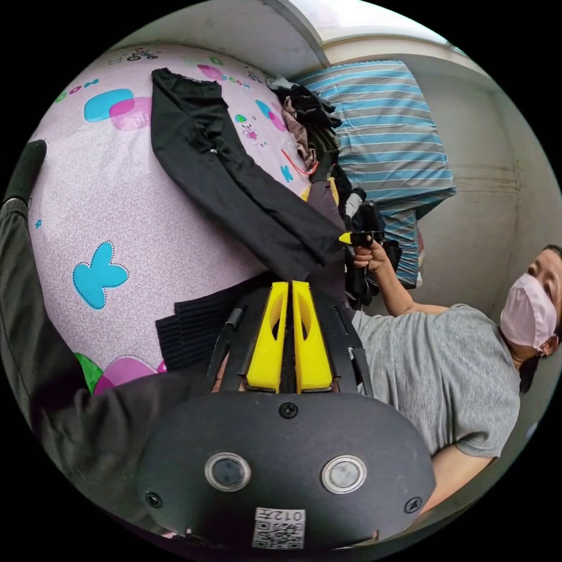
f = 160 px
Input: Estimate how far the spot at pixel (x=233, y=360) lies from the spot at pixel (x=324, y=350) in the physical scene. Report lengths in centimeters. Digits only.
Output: 4.2
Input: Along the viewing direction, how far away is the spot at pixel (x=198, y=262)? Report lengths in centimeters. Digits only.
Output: 30.5
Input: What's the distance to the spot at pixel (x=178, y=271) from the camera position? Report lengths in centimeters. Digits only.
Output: 27.1
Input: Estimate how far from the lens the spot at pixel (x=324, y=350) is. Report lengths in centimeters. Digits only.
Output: 7.4
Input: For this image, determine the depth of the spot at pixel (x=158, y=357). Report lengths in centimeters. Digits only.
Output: 22.2
